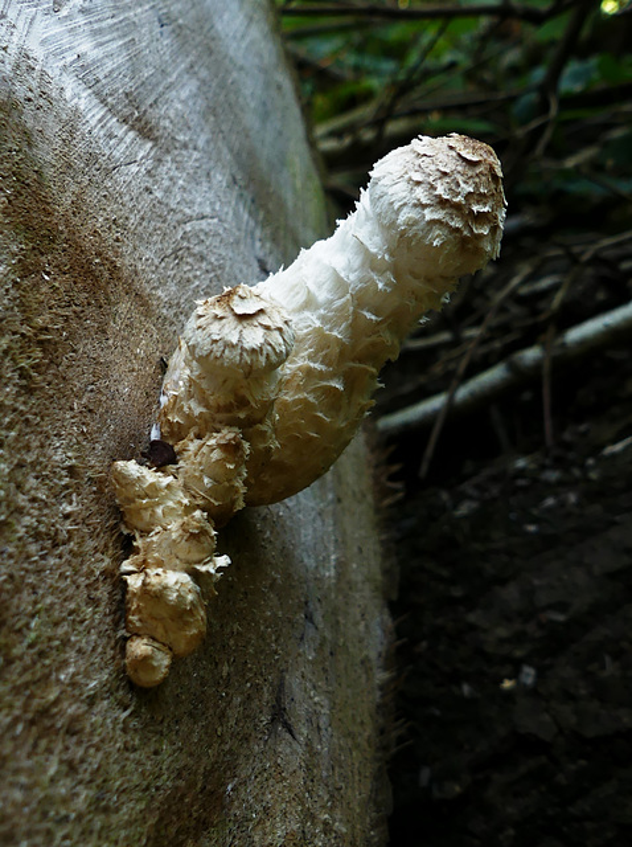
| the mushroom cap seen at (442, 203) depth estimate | 26.6 cm. |
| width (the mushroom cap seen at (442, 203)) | 4.0 cm. |
